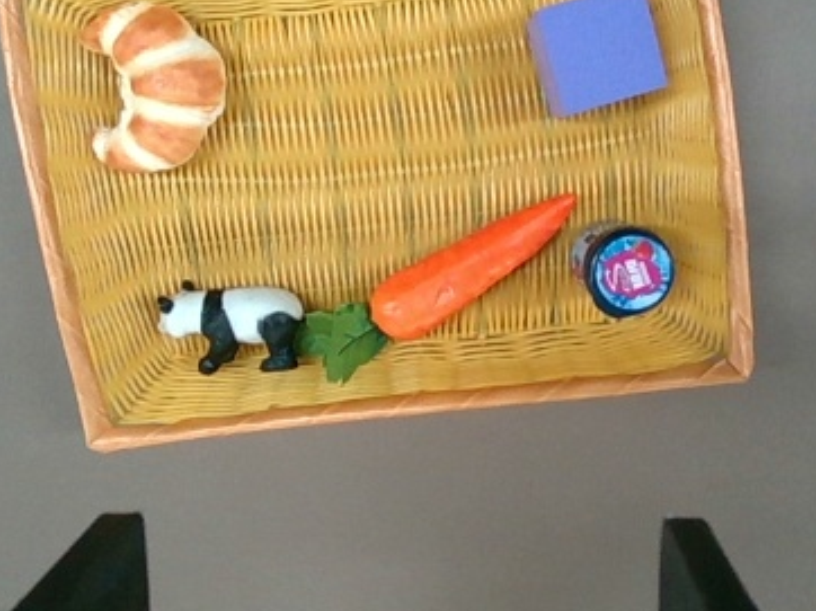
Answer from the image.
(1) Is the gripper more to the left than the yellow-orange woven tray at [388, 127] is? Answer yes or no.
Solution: No
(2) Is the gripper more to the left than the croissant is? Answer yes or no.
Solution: No
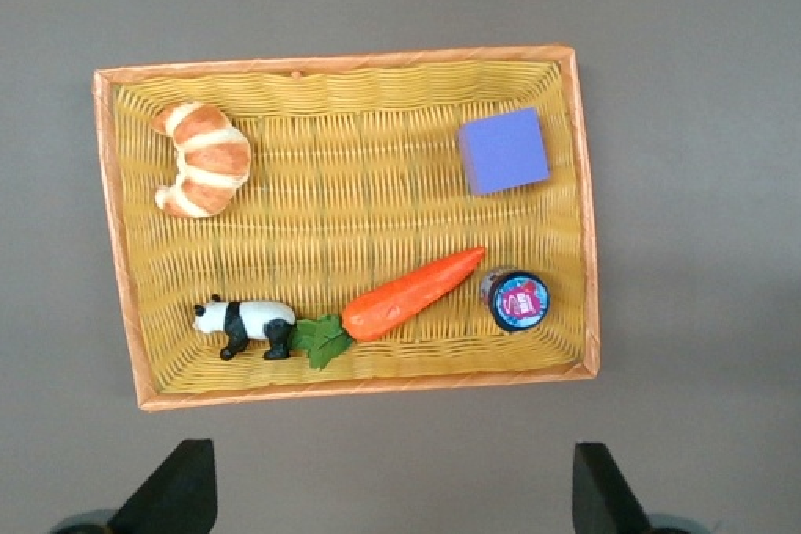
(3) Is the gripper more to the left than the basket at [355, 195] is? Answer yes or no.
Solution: No
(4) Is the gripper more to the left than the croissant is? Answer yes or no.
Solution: No
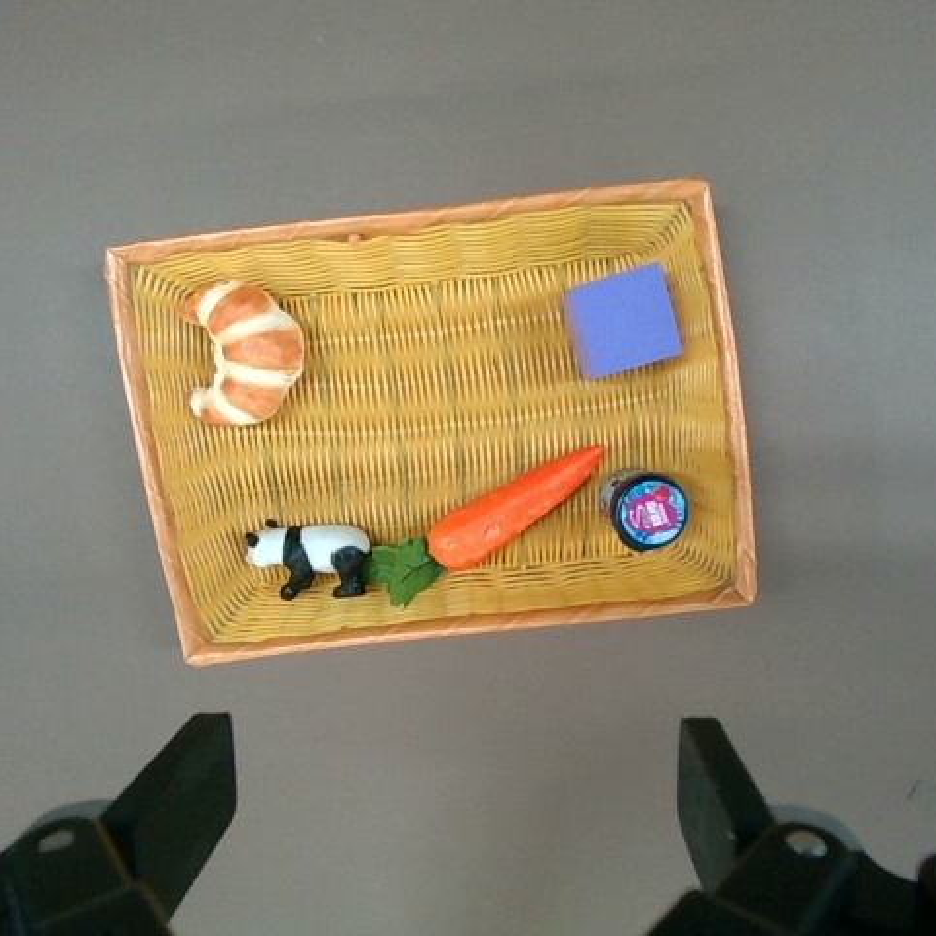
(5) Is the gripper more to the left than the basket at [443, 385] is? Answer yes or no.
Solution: No
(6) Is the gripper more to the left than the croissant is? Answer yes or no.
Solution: No
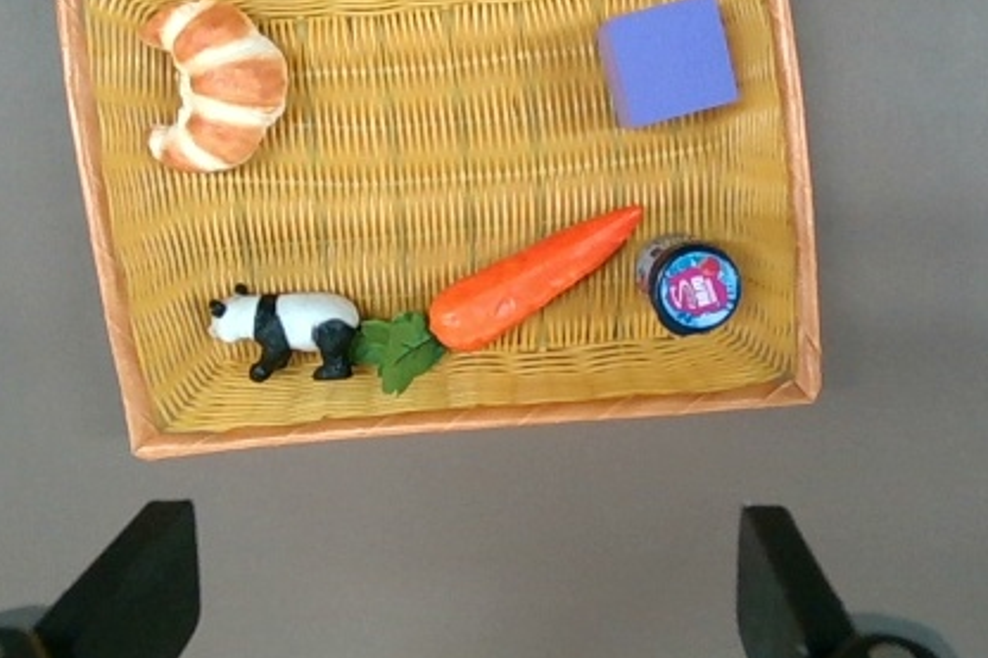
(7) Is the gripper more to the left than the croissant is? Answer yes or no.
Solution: No
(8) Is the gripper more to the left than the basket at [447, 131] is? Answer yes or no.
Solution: No
